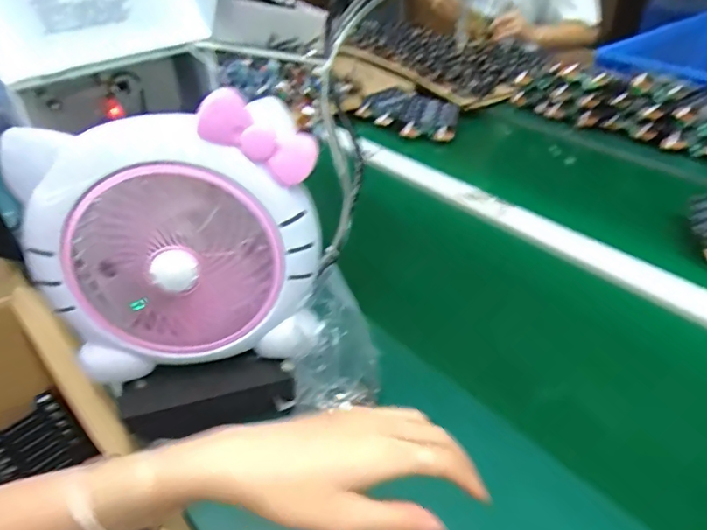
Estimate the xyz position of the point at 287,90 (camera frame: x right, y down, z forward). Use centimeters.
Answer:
(-15.1, -39.7, 118.5)

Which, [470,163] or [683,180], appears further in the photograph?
[470,163]

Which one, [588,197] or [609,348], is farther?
[588,197]

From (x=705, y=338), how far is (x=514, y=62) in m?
0.859

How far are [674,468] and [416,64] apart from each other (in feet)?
3.490

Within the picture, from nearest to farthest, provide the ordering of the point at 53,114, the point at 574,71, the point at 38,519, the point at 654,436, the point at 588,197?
the point at 38,519, the point at 53,114, the point at 654,436, the point at 574,71, the point at 588,197

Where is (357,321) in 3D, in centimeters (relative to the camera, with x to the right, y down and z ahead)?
(0.4, 6.2, 57.2)

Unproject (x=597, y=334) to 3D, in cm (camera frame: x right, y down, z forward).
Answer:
(37.2, 10.6, 80.4)

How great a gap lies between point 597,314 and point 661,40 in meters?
1.286

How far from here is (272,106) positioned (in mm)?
416

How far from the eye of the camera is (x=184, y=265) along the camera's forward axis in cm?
44.7

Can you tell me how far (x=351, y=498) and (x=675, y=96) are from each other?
105.1 centimetres

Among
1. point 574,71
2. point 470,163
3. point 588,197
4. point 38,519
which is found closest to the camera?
point 38,519

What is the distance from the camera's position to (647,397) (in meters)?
0.785

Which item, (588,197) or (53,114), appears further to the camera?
(588,197)

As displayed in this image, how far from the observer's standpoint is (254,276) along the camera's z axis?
0.488 metres

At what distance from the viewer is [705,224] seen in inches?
29.79

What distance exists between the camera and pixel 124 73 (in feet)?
2.094

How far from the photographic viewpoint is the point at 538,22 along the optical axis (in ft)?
5.218

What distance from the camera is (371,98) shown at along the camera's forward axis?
49.12 inches

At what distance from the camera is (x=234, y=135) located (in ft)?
1.358

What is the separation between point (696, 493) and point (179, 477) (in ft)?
2.495

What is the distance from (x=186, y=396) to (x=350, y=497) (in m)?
0.283
